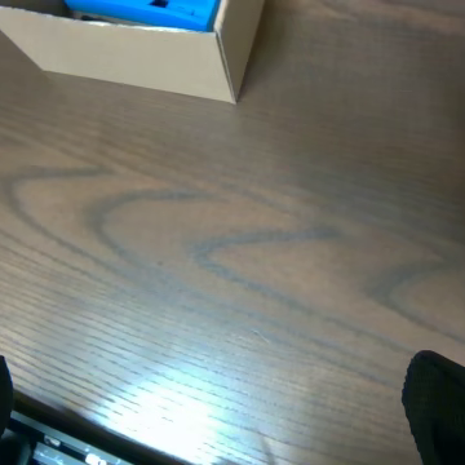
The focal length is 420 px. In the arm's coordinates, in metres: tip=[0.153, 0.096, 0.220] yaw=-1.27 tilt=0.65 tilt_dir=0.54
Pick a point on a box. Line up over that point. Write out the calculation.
Box: pixel (185, 62)
Going straight down, the gripper lands at: (259, 336)
Offset right in the picture ≈ -0.045 m
Offset up in the picture ≈ 0.195 m
Picture right, in the arm's axes = (cos(yaw), sin(yaw)) = (cos(-1.27), sin(-1.27)) = (0.296, -0.955)
Picture up, in the arm's axes = (-sin(yaw), cos(yaw)) = (0.955, 0.296)
Move = offset right * picture right + offset up * picture up = -0.045 * (0.296, -0.955) + 0.195 * (0.955, 0.296) = (0.173, 0.101) m
New position = tip + move = (0.153, 0.096) + (0.173, 0.101) = (0.326, 0.197) m
Length of the move = sqrt(0.173^2 + 0.101^2) = 0.200 m
Lined up before moving (within 0.02 m)? 0.200 >= 0.02, so no
